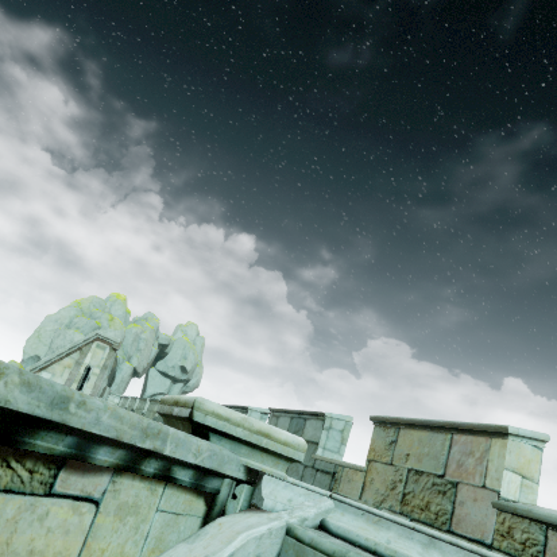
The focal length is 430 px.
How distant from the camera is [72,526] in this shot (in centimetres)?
196

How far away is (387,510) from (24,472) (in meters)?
5.59

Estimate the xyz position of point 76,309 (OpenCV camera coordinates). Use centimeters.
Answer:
(-1844, 307, 3683)

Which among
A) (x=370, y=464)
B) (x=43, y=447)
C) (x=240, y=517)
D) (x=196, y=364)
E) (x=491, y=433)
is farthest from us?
(x=196, y=364)

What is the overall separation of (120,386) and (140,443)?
4188cm

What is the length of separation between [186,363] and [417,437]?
161 feet

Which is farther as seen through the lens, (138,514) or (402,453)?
(402,453)

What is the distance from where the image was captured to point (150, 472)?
2.31 meters

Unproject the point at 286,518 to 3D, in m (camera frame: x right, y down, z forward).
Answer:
(0.04, 1.59, 2.72)

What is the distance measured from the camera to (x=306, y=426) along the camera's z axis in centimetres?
856

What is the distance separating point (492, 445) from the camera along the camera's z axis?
5278 mm

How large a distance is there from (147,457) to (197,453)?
36 centimetres

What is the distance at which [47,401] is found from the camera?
1644 mm

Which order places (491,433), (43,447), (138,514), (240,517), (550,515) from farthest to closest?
(491,433) > (550,515) > (240,517) > (138,514) > (43,447)

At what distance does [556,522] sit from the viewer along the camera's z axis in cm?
434

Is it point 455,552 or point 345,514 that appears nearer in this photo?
point 455,552

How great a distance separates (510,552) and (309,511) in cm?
297

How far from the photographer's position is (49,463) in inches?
71.8

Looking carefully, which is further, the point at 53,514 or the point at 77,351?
the point at 77,351

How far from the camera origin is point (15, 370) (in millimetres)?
1495

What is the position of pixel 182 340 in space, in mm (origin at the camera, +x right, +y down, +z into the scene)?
(-12555, 8427, 53861)

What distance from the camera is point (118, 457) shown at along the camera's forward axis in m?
2.13

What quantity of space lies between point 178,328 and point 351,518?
56435 millimetres
